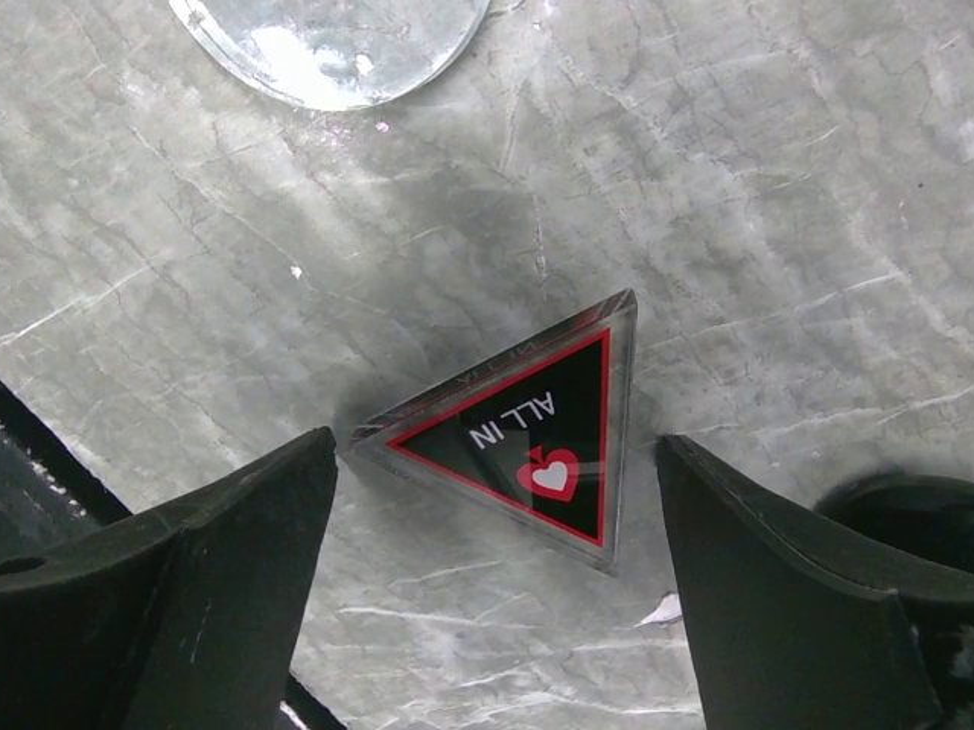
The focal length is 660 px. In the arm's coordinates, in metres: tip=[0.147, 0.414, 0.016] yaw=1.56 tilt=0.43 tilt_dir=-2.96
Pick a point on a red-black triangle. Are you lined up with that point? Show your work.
Red-black triangle: pixel (513, 441)
Where the gripper would land: (493, 442)
Error right in the image ≈ 0.004 m
Error up in the image ≈ 0.000 m
Image right, in the arm's axes = (cos(yaw), sin(yaw)) = (cos(1.56), sin(1.56)) = (0.011, 1.000)
Image up, in the arm's axes = (-sin(yaw), cos(yaw)) = (-1.000, 0.011)
Move = error right × image right + error up × image up = 0.004 × (0.011, 1.000) + 0.000 × (-1.000, 0.011) = (0.000, 0.004) m
New position = tip + move = (0.147, 0.414) + (0.000, 0.004) = (0.147, 0.418) m
Length of the move = √(0.000² + 0.004²) = 0.004 m
Lined up (within 0.02 m)? 0.004 < 0.02, so yes
